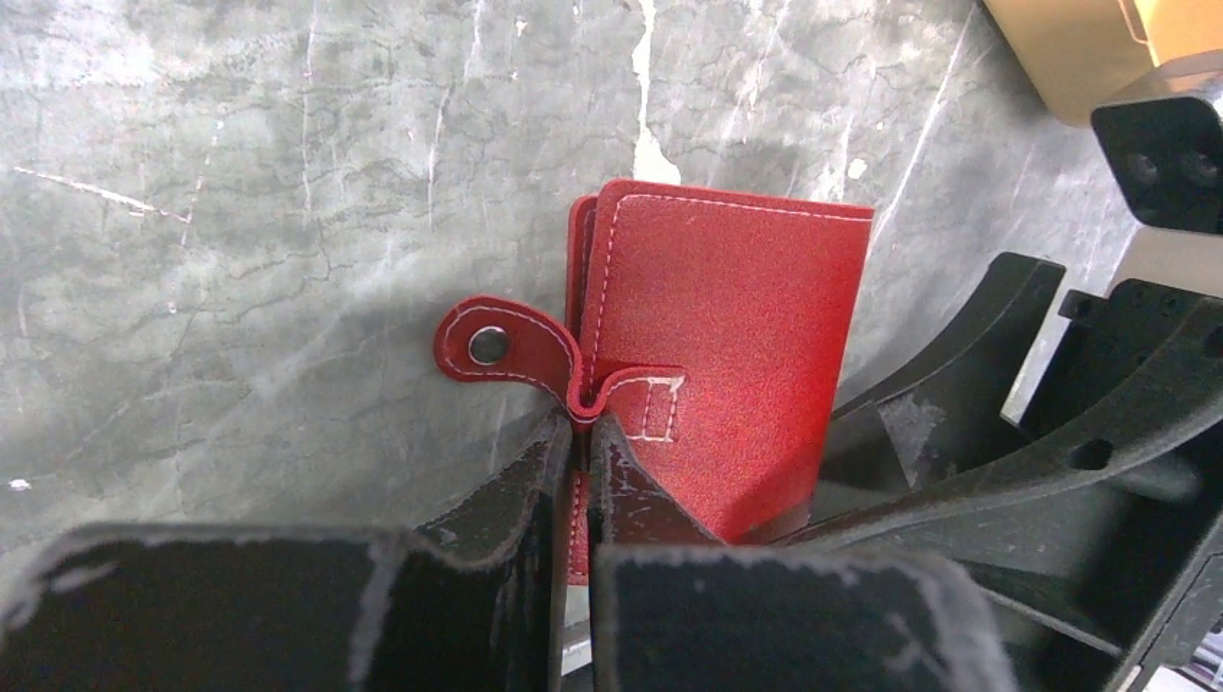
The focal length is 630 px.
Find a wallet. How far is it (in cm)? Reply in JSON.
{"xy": [694, 346], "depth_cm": 14.8}
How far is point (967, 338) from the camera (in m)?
0.192
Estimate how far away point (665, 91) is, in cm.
14.9
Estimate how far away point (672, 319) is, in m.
0.144
